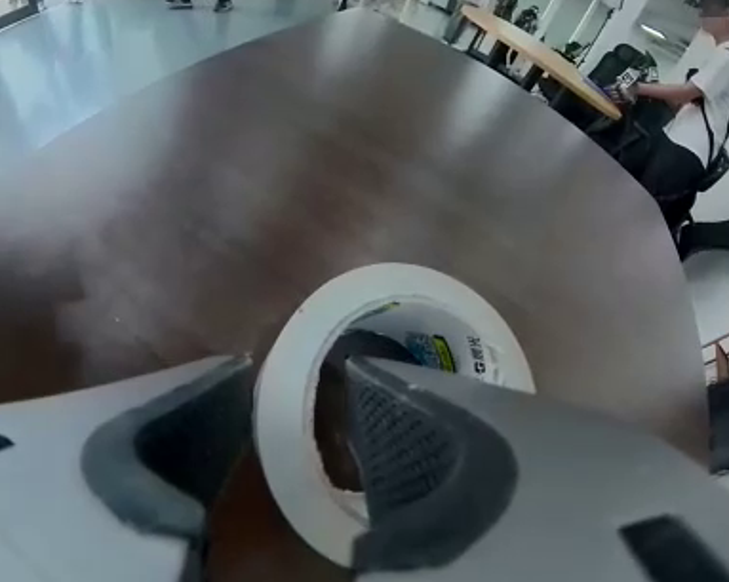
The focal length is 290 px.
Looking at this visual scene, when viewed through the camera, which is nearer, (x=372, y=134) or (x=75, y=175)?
(x=75, y=175)

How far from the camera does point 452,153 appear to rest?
26.6cm

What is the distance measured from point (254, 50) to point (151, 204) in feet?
0.792

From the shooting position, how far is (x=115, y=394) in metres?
0.054

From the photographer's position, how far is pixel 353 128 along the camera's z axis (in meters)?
0.228

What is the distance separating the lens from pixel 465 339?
135mm

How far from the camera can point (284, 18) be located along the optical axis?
2.190 meters

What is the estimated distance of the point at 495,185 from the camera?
10.59 inches

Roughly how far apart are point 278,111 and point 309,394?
22.1 cm

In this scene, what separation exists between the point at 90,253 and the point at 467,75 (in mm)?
550

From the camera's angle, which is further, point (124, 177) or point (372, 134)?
point (372, 134)

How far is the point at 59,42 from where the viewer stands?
39.12 inches

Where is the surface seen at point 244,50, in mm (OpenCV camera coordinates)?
(-124, -266, 228)

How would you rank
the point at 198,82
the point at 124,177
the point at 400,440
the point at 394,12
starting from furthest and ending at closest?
the point at 394,12, the point at 198,82, the point at 124,177, the point at 400,440

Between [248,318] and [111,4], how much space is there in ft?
14.474

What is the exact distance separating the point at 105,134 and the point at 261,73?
0.166 m

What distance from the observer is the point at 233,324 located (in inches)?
5.36

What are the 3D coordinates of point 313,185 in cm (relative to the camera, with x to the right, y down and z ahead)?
(-3.4, -7.2, 18.6)

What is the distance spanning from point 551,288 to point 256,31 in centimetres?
312.8

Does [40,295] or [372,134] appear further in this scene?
[372,134]

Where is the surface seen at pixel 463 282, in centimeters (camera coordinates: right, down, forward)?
(6.8, -0.4, 20.3)

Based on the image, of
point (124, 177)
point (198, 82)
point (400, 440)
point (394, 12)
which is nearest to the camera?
point (400, 440)

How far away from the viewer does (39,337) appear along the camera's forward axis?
90 millimetres
